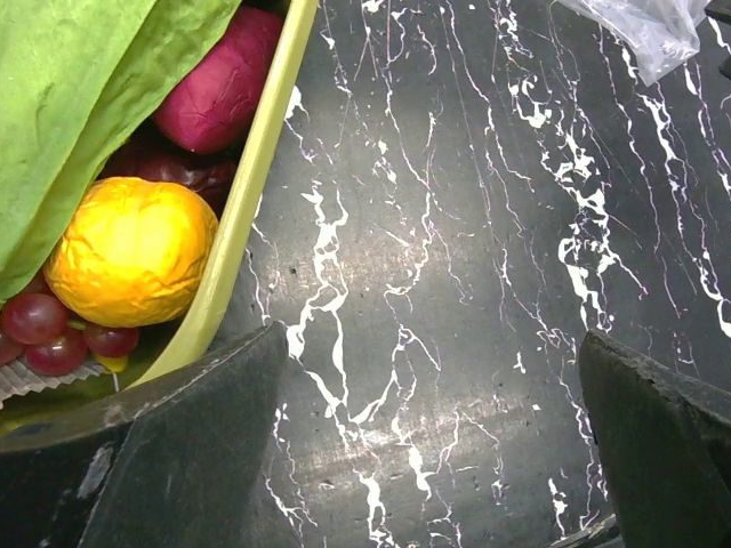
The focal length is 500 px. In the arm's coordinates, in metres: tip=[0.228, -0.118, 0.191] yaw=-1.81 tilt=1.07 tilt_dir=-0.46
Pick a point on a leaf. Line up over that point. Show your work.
Leaf: at (77, 65)
Going straight down, the gripper lands at: (331, 349)
Error right in the picture ≈ -0.105 m
Error up in the picture ≈ 0.081 m
Picture right, in the arm's axes = (cos(yaw), sin(yaw)) = (cos(-1.81), sin(-1.81)) = (-0.237, -0.972)
Picture up, in the arm's axes = (-sin(yaw), cos(yaw)) = (0.972, -0.237)
Move = error right · picture right + error up · picture up = -0.105 · (-0.237, -0.972) + 0.081 · (0.972, -0.237) = (0.104, 0.083) m
Goal = tip + move = (0.228, -0.118) + (0.104, 0.083) = (0.332, -0.035) m
Distance to move = √(0.104² + 0.083²) = 0.133 m
Already lined up (within 0.02 m)? 0.133 ≥ 0.02, so no
